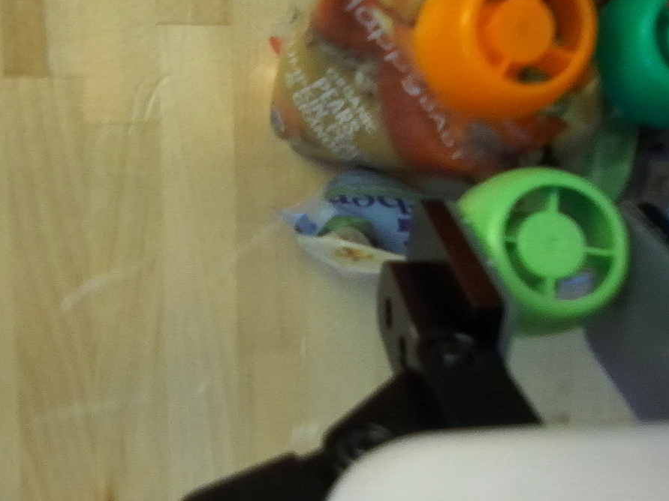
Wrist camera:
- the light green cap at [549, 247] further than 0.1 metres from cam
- Yep.
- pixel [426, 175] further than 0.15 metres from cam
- Yep.
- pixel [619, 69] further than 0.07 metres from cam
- Yep.
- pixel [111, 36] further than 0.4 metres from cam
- Nope.
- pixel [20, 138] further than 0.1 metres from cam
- Yep.
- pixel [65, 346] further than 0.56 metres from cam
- Nope.
